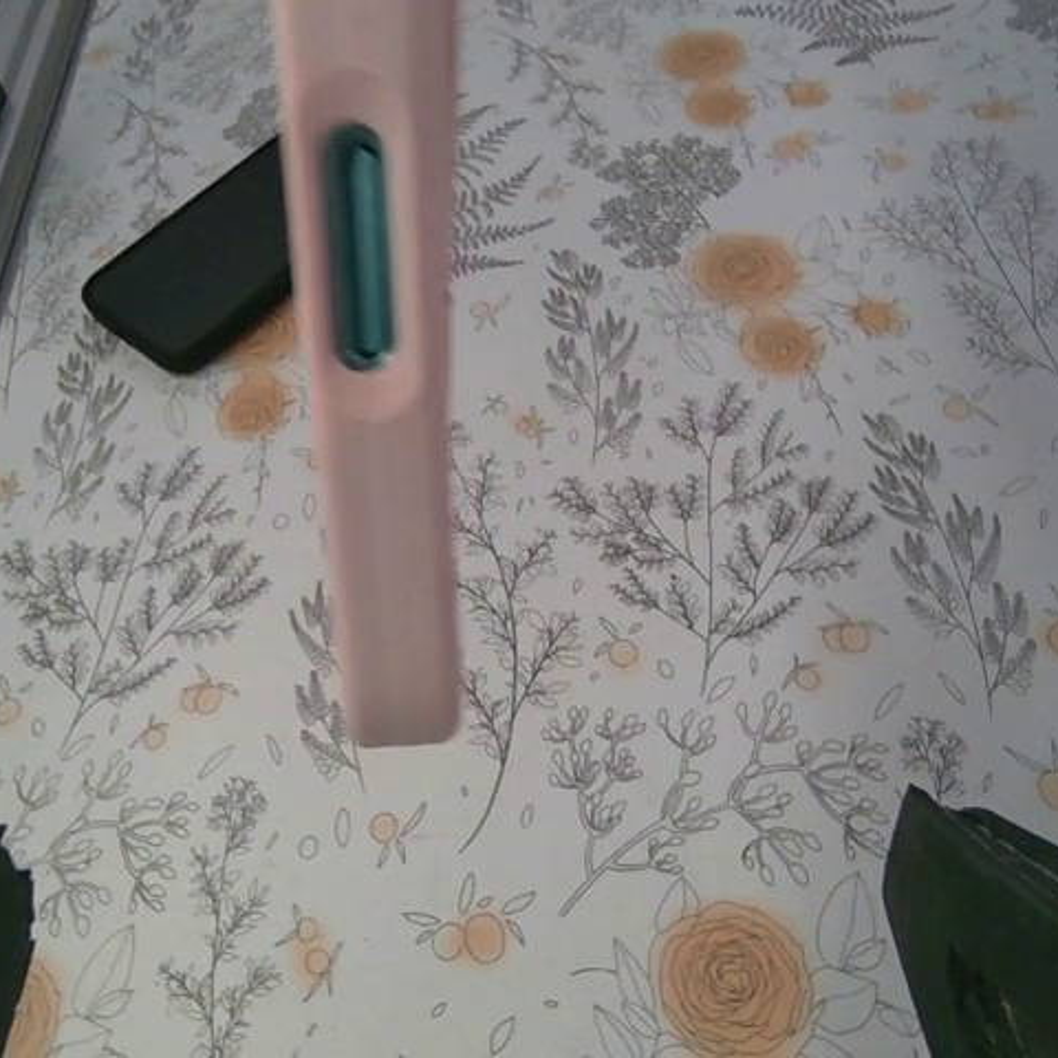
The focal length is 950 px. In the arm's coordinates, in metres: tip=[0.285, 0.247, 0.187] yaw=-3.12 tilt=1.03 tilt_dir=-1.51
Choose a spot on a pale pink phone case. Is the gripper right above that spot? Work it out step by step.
Pale pink phone case: pixel (364, 49)
Where the gripper would land: (526, 1051)
Offset right in the picture ~ -0.003 m
Offset up in the picture ~ 0.044 m
Picture right, in the arm's axes = (cos(yaw), sin(yaw)) = (cos(-3.12), sin(-3.12)) = (-1.000, -0.022)
Picture up, in the arm's axes = (-sin(yaw), cos(yaw)) = (0.022, -1.000)
Move = offset right * picture right + offset up * picture up = -0.003 * (-1.000, -0.022) + 0.044 * (0.022, -1.000) = (0.004, -0.044) m
Target = tip + move = (0.285, 0.247) + (0.004, -0.044) = (0.289, 0.203) m
Distance to move = sqrt(0.004**2 + (-0.044)**2) = 0.044 m
Lined up (within 0.02 m)? 0.044 >= 0.02, so no
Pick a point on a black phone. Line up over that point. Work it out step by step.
Black phone: pixel (195, 285)
Where the gripper would land: (526, 1051)
Offset right in the picture ~ -0.130 m
Offset up in the picture ~ 0.282 m
Picture right, in the arm's axes = (cos(yaw), sin(yaw)) = (cos(-3.12), sin(-3.12)) = (-1.000, -0.022)
Picture up, in the arm's axes = (-sin(yaw), cos(yaw)) = (0.022, -1.000)
Move = offset right * picture right + offset up * picture up = -0.130 * (-1.000, -0.022) + 0.282 * (0.022, -1.000) = (0.136, -0.279) m
Target = tip + move = (0.285, 0.247) + (0.136, -0.279) = (0.421, -0.032) m
Distance to move = sqrt(0.136**2 + (-0.279)**2) = 0.310 m
Lined up already (within 0.02 m)? 0.310 >= 0.02, so no
